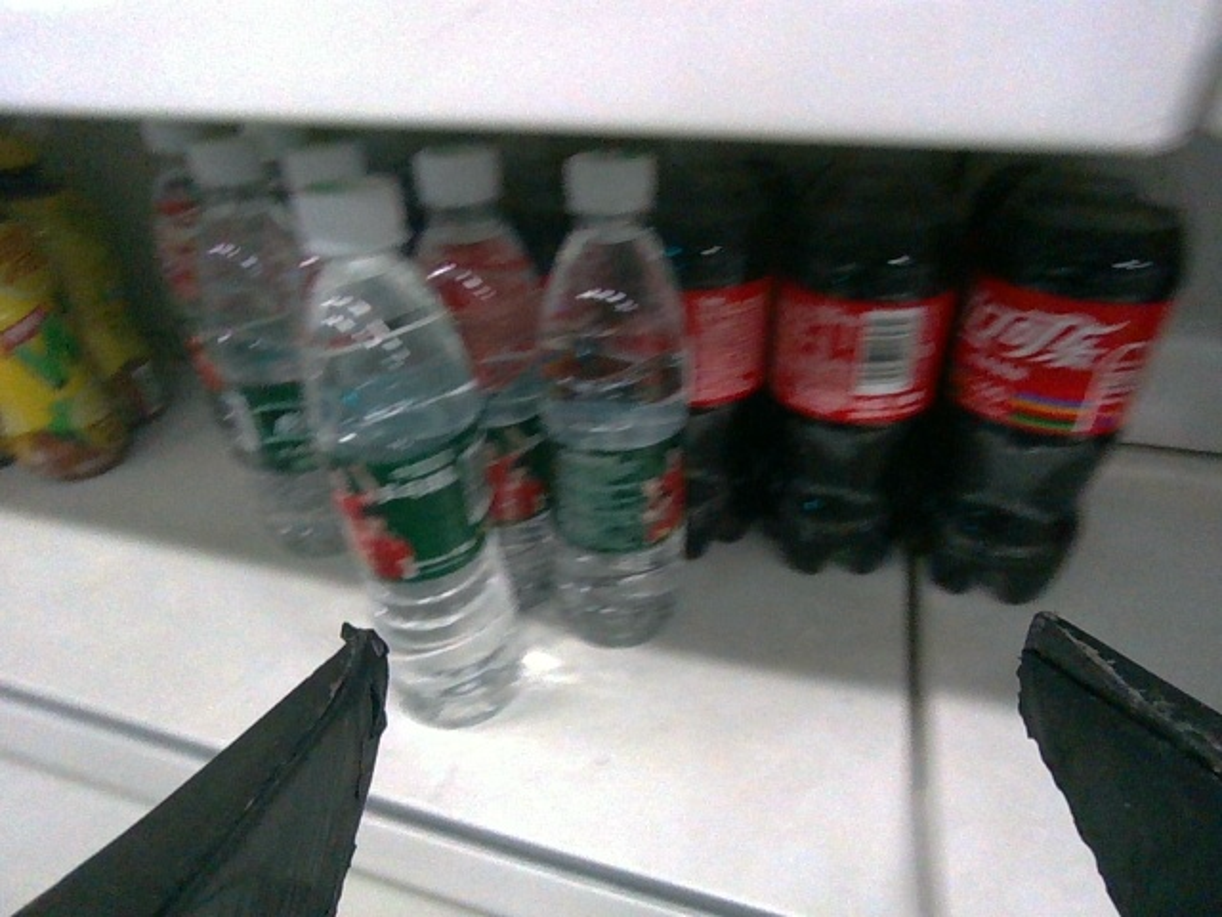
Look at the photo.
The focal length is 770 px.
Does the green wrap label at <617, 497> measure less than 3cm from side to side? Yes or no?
No
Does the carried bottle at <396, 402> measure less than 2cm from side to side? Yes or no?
No
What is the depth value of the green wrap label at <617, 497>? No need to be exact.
32cm
